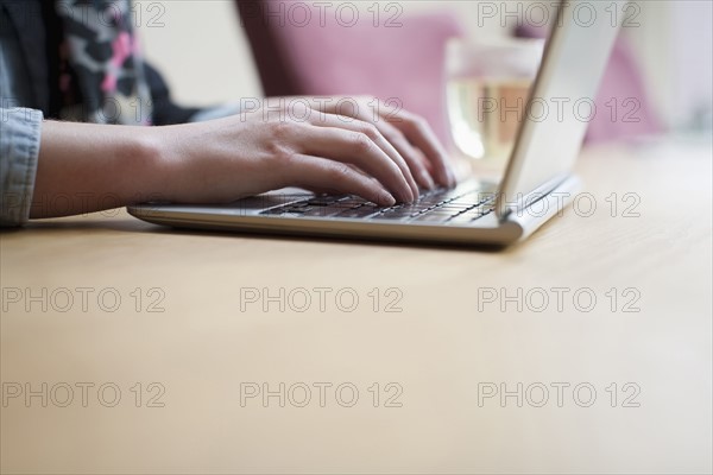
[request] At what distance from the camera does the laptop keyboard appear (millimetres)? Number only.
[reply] 623
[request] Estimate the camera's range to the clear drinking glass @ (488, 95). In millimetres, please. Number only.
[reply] 1036
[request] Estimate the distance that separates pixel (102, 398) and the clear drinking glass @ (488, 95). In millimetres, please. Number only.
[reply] 653
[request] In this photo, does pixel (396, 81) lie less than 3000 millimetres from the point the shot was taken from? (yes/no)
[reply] yes
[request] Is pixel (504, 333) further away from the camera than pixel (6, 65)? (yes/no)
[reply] no
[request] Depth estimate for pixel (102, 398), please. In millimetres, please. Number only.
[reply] 435
